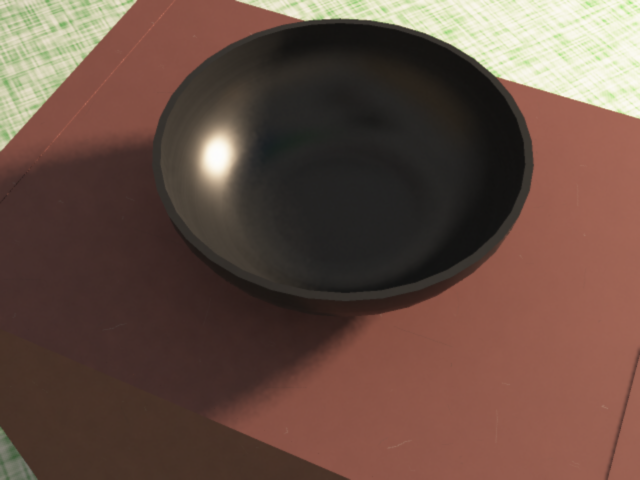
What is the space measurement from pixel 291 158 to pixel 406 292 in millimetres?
107

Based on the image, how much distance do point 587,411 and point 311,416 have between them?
0.095 m

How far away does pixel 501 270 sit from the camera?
332 mm

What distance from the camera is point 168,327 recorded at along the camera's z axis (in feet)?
1.039

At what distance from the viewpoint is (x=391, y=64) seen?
0.361 metres

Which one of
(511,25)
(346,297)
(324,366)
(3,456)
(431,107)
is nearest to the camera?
(346,297)

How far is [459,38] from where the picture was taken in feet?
3.489

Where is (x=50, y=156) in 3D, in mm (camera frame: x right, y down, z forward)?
(-115, -36, 367)

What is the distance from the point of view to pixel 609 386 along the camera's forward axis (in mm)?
302

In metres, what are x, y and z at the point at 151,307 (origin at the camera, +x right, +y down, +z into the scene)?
(-0.063, 0.025, 0.322)

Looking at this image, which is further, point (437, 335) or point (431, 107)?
point (431, 107)

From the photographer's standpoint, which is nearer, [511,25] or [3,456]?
[3,456]

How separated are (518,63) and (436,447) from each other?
82.3cm

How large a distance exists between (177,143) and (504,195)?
12.5cm

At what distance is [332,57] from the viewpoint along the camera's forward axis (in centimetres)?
36.3

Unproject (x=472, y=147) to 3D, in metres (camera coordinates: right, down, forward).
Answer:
(0.061, -0.037, 0.345)

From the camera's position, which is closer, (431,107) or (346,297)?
(346,297)

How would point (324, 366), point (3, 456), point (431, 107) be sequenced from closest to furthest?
point (324, 366)
point (431, 107)
point (3, 456)

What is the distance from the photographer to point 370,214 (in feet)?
1.126

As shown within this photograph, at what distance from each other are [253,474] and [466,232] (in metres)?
0.121

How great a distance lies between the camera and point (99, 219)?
1.138 ft

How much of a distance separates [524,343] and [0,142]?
79.1 centimetres

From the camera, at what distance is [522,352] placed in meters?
0.310
